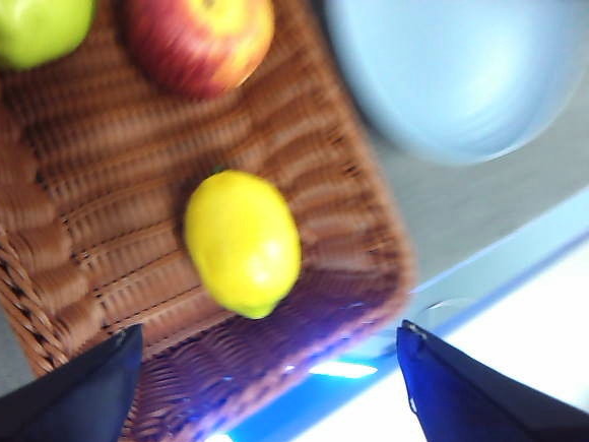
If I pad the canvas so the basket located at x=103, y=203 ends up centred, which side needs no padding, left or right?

right

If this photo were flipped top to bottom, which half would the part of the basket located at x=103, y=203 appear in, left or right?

left

